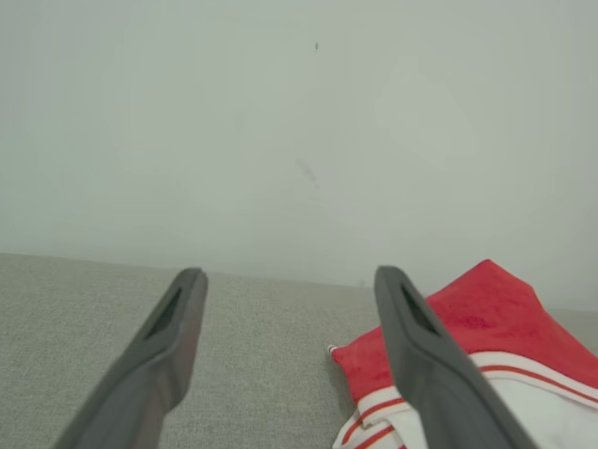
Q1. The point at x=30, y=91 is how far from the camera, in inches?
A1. 19.5 in.

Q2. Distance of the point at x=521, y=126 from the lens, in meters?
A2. 0.617 m.

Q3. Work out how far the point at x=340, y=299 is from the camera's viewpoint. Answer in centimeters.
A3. 42.4 cm.

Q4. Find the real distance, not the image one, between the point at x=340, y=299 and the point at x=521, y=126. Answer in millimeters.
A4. 399 mm.

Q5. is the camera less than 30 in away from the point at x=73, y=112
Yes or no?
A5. Yes.

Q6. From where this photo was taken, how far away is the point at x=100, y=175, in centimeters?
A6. 54.7 cm.

